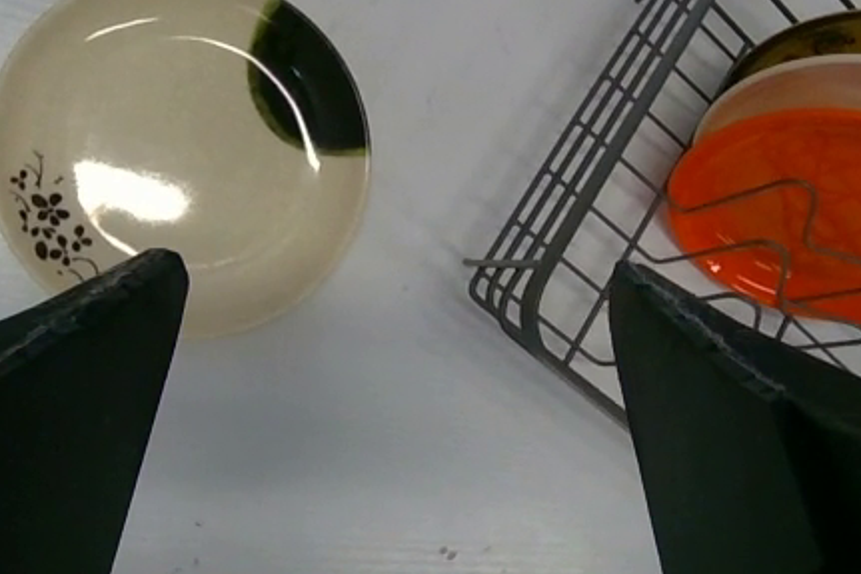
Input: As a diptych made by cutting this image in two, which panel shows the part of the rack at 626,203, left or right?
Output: right
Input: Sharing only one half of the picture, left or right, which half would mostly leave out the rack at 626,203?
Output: left
